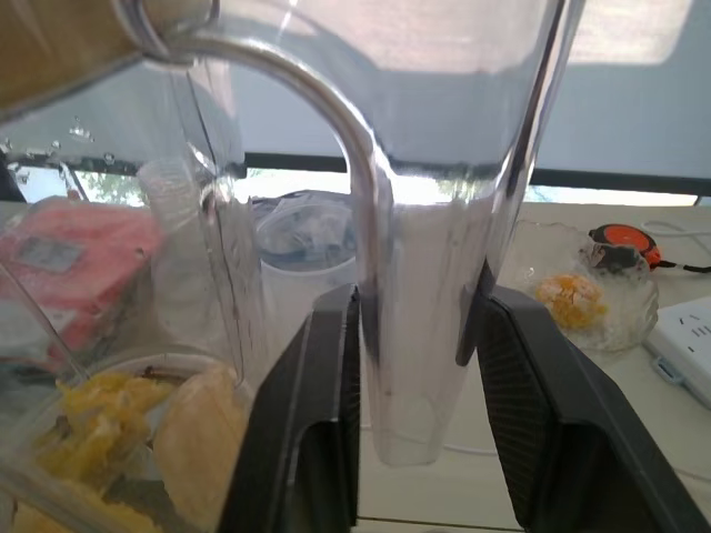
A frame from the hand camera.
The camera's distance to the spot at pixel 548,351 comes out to 6.8 cm.
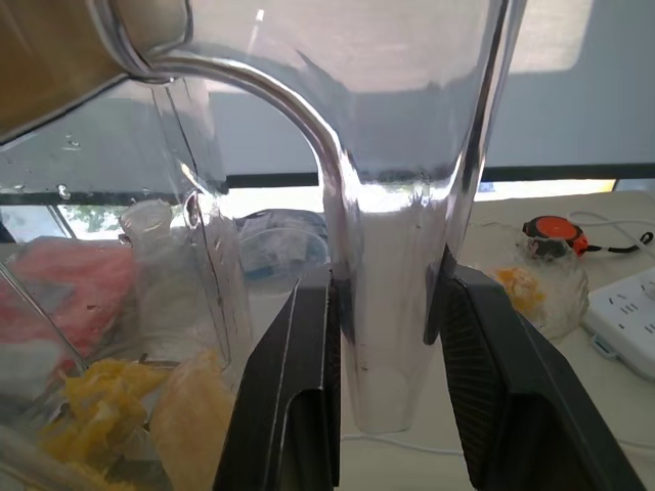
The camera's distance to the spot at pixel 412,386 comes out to 10.5 cm.
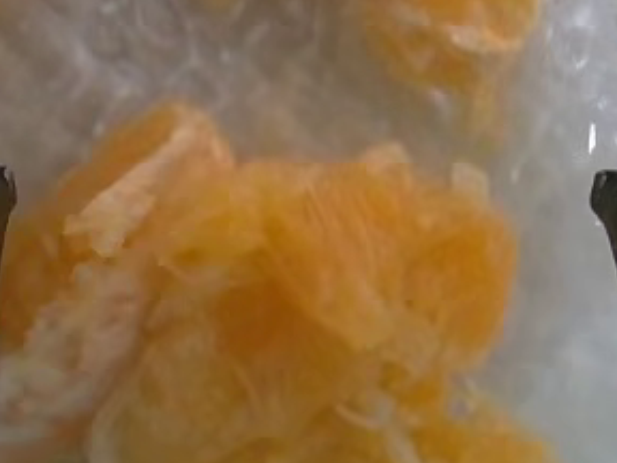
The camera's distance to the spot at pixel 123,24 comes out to 12.0 cm.
